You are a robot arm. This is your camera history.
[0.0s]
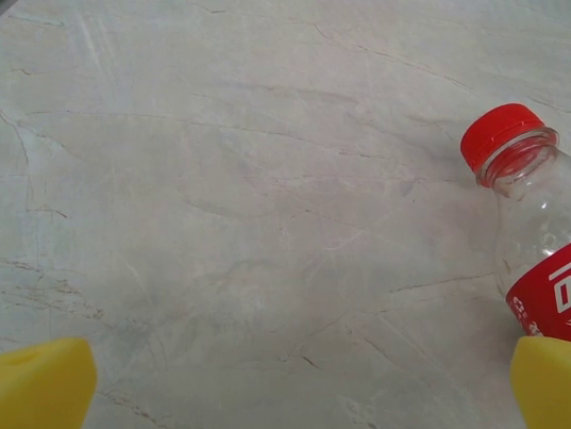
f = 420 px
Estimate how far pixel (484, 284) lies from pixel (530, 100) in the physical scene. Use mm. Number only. 124
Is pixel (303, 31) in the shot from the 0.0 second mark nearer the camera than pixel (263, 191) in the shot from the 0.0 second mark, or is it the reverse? pixel (263, 191) in the shot from the 0.0 second mark
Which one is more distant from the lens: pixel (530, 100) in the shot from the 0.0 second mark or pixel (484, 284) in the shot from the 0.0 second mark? pixel (530, 100) in the shot from the 0.0 second mark
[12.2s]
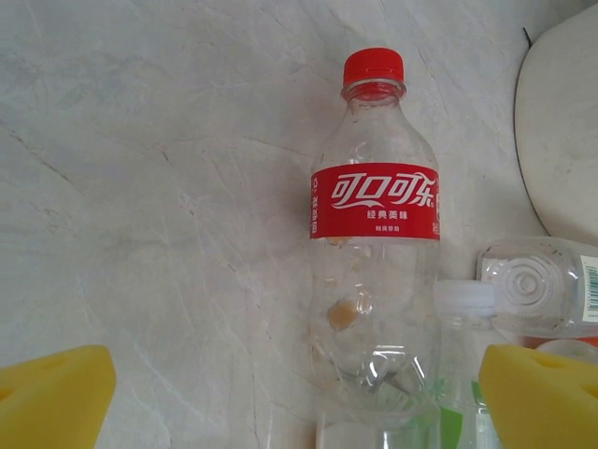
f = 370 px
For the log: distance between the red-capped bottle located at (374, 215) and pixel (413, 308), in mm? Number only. 46
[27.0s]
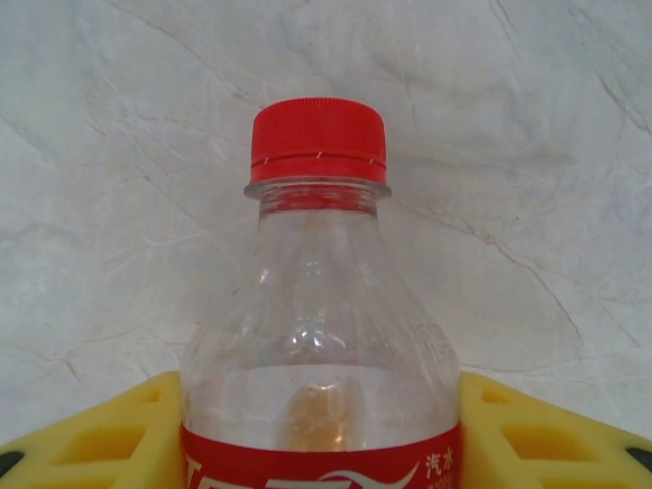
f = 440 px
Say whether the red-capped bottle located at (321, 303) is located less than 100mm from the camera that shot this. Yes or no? yes
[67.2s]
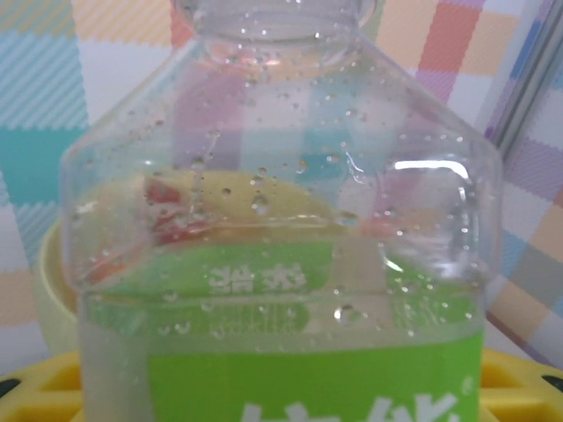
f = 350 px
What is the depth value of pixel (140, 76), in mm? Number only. 365
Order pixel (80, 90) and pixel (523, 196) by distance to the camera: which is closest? pixel (80, 90)
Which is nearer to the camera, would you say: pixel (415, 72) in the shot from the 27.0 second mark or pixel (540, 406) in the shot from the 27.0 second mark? pixel (540, 406) in the shot from the 27.0 second mark
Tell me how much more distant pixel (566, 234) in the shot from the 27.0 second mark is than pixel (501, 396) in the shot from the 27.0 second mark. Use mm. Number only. 56
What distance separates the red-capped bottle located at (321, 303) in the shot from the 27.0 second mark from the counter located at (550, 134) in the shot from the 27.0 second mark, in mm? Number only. 106
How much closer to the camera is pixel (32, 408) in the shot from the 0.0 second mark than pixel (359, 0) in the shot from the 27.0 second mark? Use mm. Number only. 64
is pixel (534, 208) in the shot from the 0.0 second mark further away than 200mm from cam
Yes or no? no
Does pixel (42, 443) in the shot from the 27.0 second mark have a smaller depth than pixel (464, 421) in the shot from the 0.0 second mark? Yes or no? yes
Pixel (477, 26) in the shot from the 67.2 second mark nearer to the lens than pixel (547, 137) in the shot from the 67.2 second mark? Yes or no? yes
